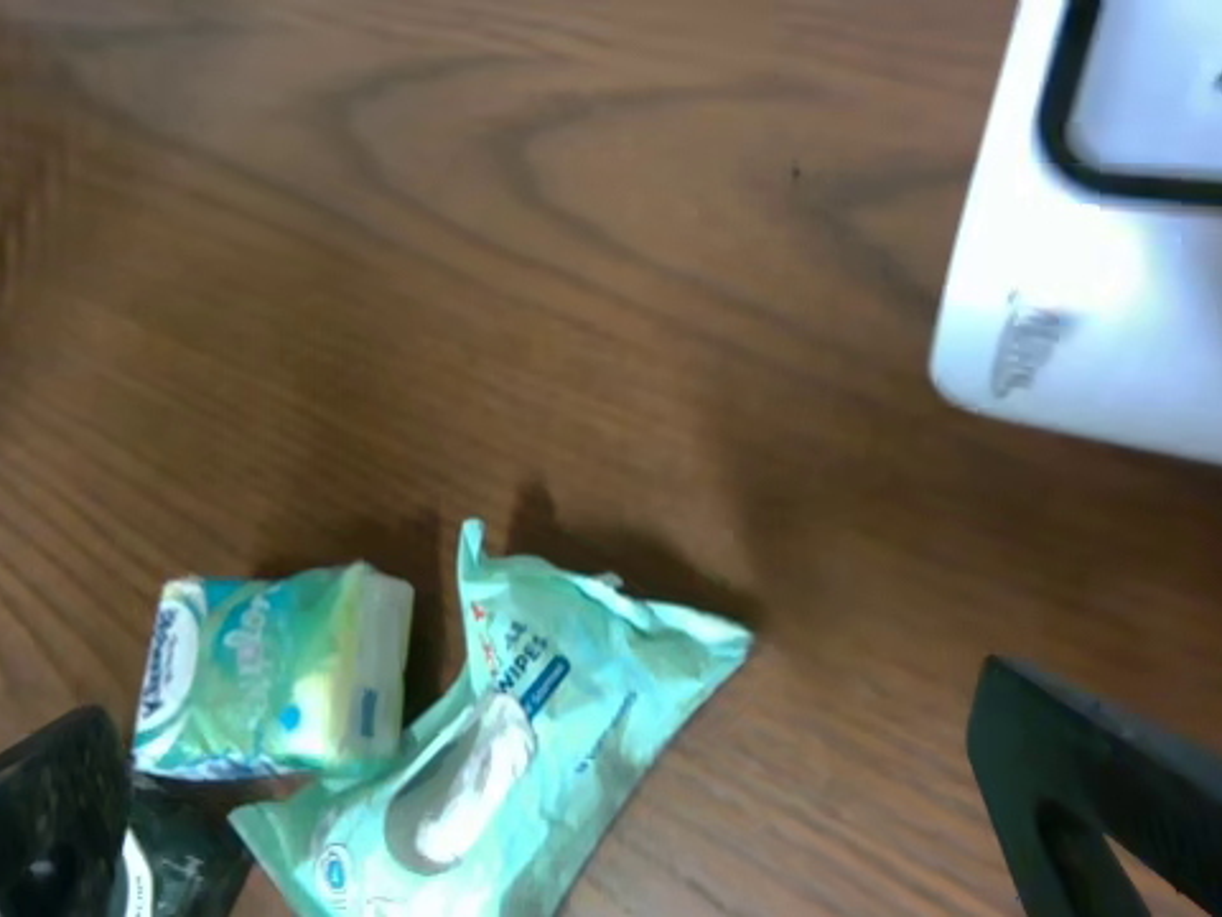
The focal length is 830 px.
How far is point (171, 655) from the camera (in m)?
0.226
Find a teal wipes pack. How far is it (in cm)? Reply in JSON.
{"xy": [530, 727], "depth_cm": 18.0}
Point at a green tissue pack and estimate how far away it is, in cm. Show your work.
Position in the image: (276, 668)
Endpoints: (143, 682), (407, 664)
Apparent size = sqrt((407 - 143)**2 + (682 - 664)**2) = 265 px
Physical size ~ 7.3 cm
Depth = focal length * physical size / apparent size = 830 * 7.3 / 265 = 22.9 cm
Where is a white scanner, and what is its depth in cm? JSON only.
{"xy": [1167, 230], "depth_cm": 14.7}
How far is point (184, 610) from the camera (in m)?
0.232
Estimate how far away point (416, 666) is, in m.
0.240
